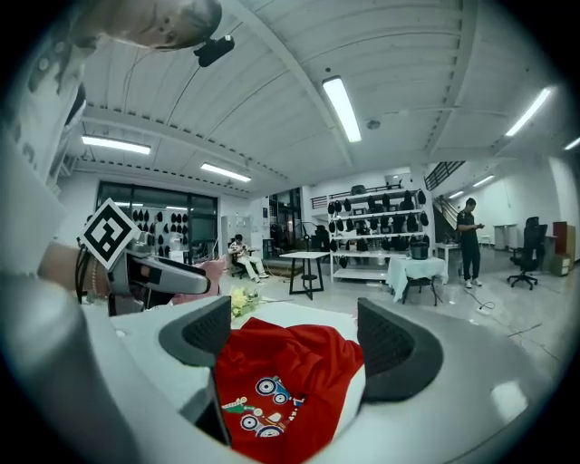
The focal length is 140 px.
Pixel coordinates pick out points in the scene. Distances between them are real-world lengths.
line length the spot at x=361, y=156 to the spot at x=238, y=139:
2.67 m
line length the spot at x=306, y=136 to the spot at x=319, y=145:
0.39 m
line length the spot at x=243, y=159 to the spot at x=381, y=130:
2.81 m
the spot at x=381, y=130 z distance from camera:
1.86 m
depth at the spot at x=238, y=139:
2.14 m
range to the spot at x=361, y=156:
2.75 m
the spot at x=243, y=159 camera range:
2.72 m
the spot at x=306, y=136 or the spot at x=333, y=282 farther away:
the spot at x=333, y=282
